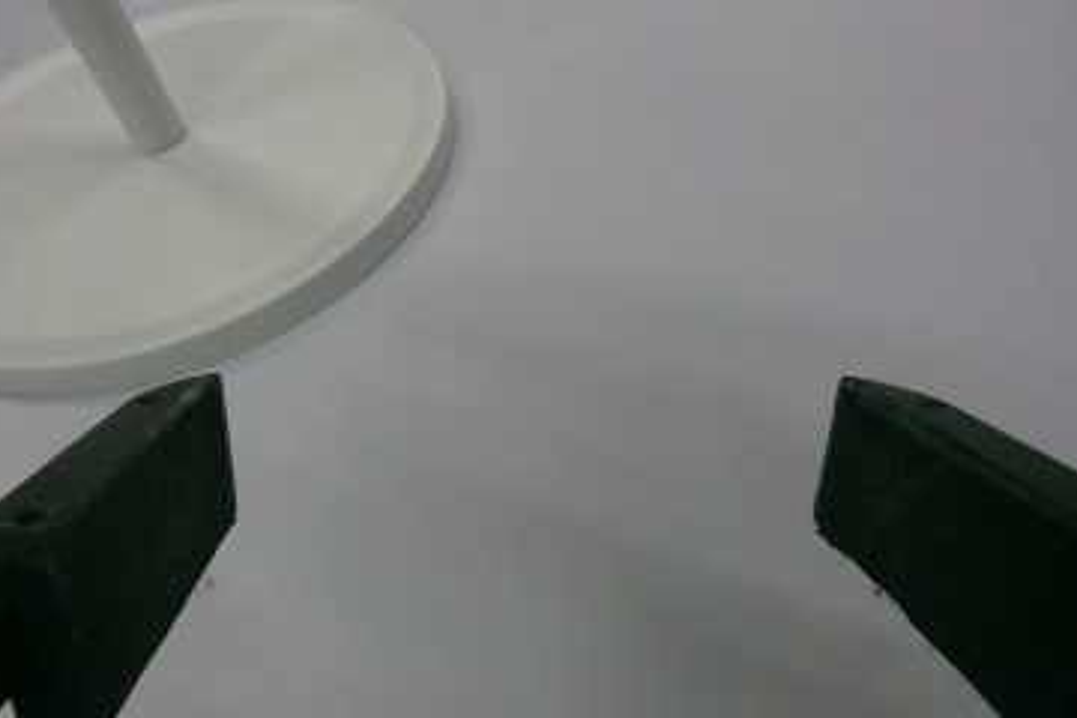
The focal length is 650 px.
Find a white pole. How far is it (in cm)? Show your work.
Pixel: (148, 121)
Endpoints: (96, 83), (144, 53)
Apparent size = sqrt((144 - 96)^2 + (83 - 53)^2) = 57 px
Actual size: about 1.8 cm
Distance from the camera = focal length * actual size / apparent size = 650 * 1.8 / 57 = 20.5 cm
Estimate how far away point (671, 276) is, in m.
0.173
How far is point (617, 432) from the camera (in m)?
0.147
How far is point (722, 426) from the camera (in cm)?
14.4
